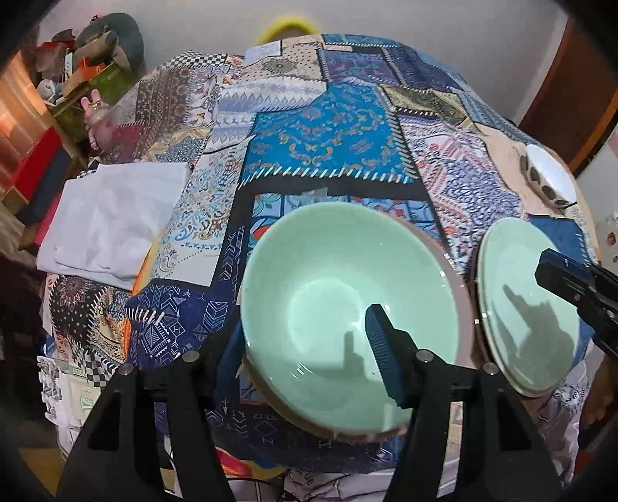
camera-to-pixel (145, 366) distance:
16.5 cm.
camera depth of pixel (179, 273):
20.3 cm.
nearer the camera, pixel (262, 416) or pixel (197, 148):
Pixel (262, 416).
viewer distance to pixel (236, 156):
31.8 cm.
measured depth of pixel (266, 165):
25.9 cm.
